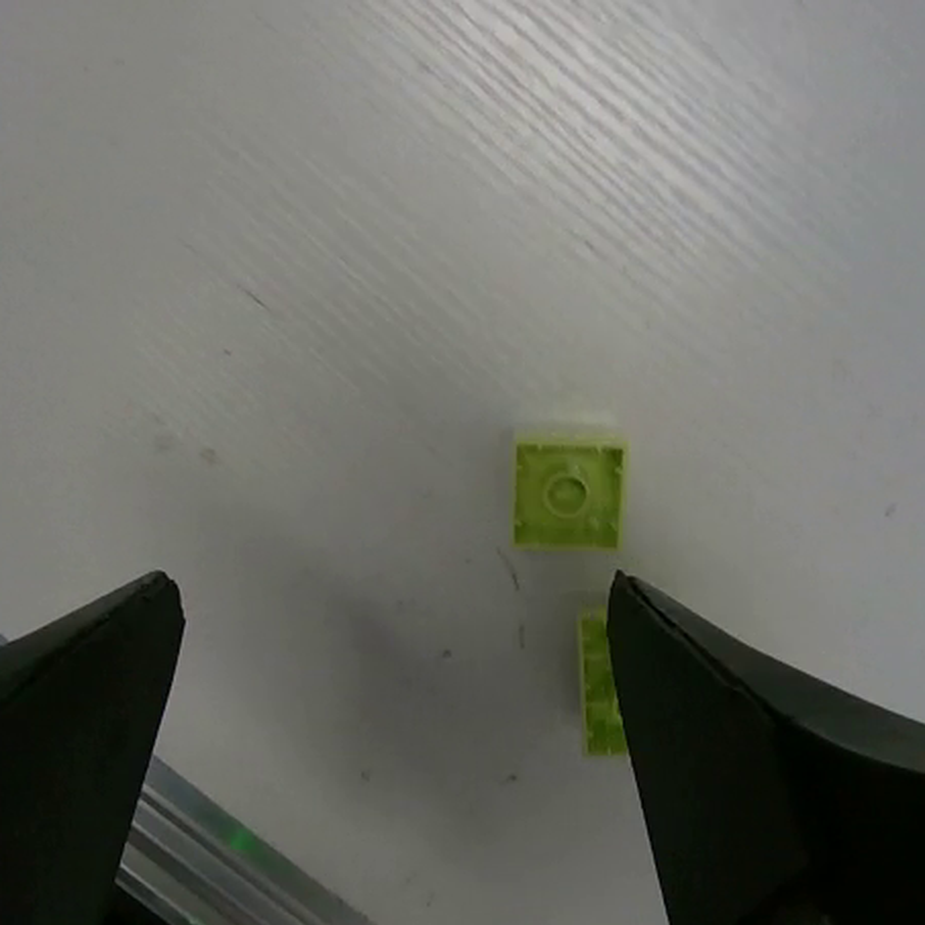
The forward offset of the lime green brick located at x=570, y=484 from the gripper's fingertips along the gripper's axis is 6.3 cm.
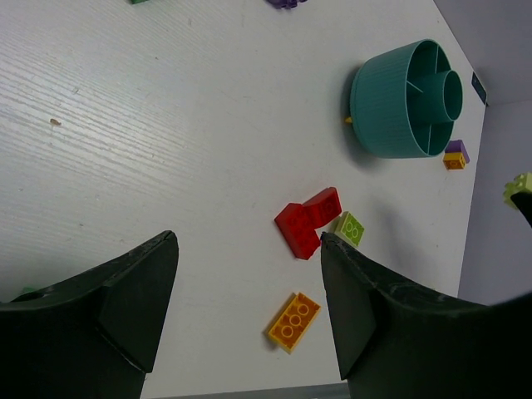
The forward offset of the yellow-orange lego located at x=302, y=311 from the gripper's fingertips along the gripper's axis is 6.6 cm.
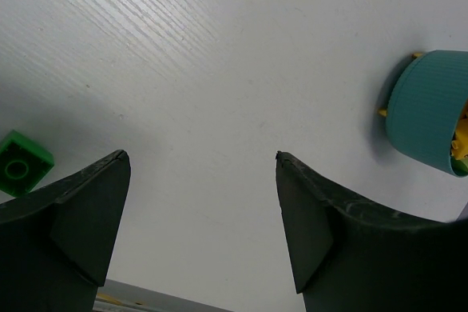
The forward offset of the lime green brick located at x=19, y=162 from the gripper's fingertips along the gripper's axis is 2.5 cm.
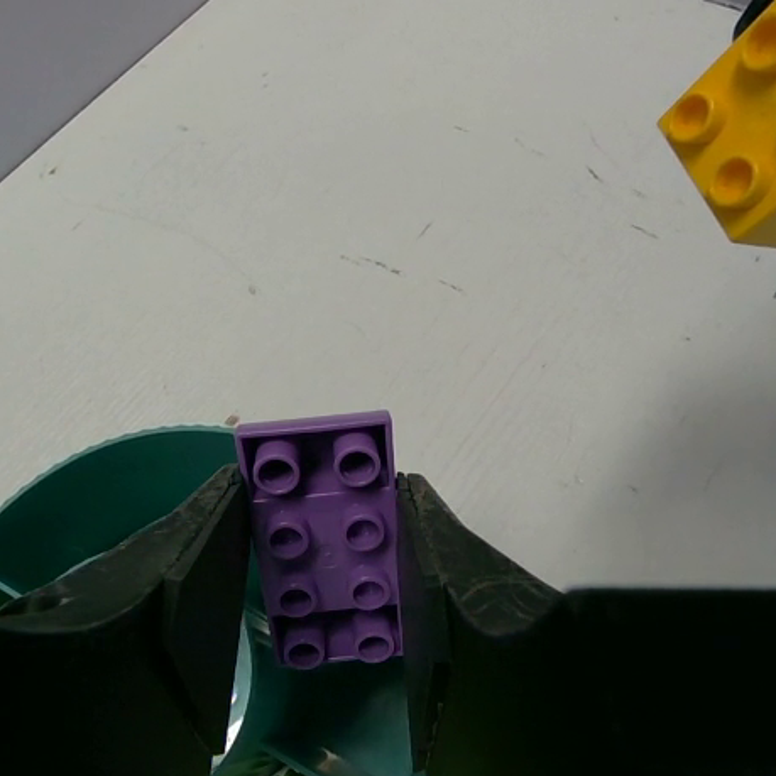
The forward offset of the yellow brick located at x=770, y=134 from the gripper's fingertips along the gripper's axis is 3.0 cm.
